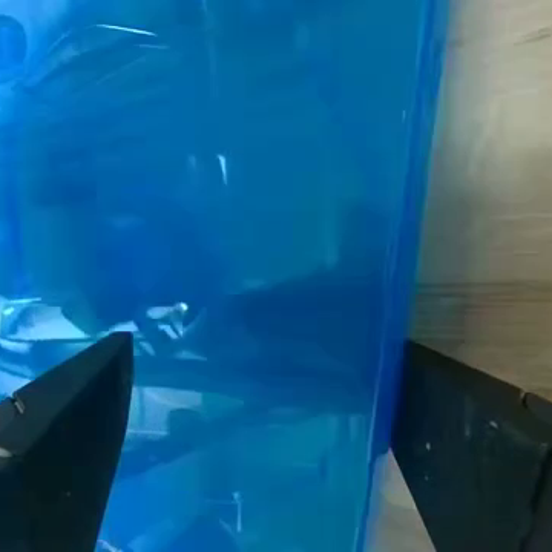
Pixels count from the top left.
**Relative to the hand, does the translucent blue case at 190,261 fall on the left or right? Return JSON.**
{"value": "left"}

